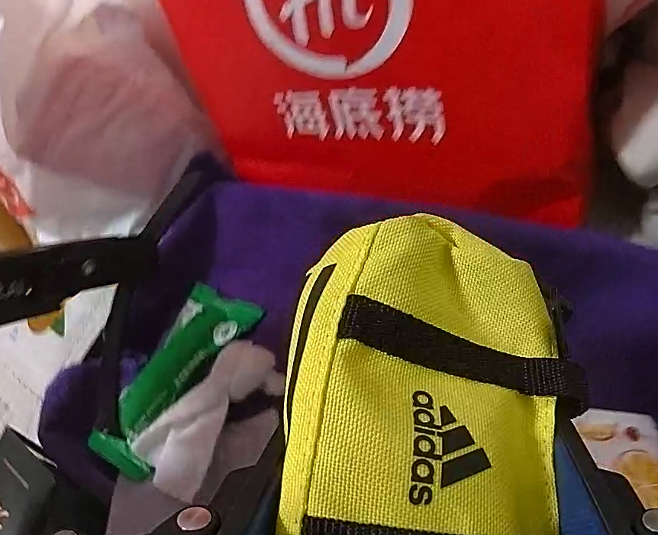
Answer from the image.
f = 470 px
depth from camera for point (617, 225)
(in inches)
9.7 inches
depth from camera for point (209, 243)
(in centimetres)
31.5 centimetres
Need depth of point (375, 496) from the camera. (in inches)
3.1 inches
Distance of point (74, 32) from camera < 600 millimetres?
yes
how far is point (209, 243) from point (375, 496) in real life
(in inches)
10.2 inches
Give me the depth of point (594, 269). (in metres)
0.203 metres
